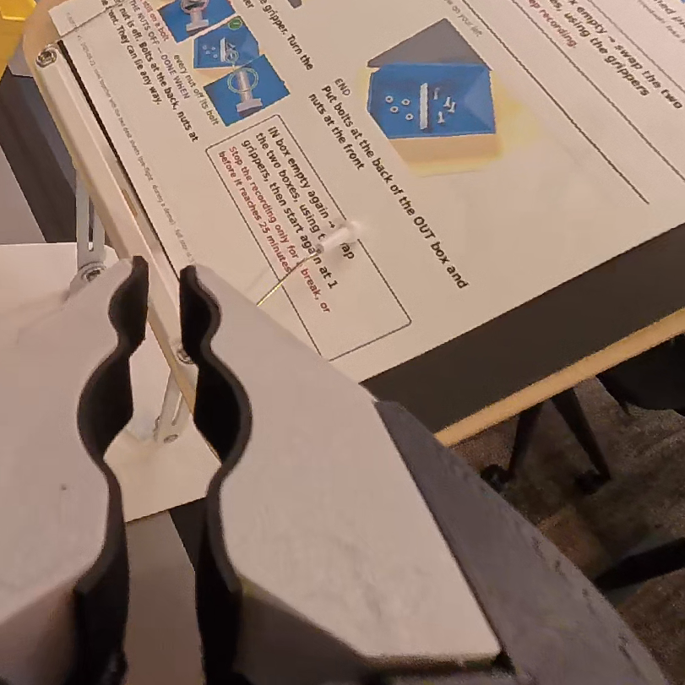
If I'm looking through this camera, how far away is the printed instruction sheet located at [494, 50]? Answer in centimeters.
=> The estimated depth of the printed instruction sheet located at [494, 50] from the camera is 34.1 centimeters.
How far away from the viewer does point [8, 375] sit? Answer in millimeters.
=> Measured from the camera, point [8, 375] is 90 millimeters away.
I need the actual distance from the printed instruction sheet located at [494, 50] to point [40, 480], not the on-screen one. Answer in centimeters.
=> The vector from the printed instruction sheet located at [494, 50] to point [40, 480] has a length of 32.2 centimeters.
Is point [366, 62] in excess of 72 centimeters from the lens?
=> No.
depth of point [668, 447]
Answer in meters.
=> Looking through the camera, point [668, 447] is about 2.604 meters away.
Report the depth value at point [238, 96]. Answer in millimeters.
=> Seen from the camera, point [238, 96] lies at a depth of 341 millimeters.
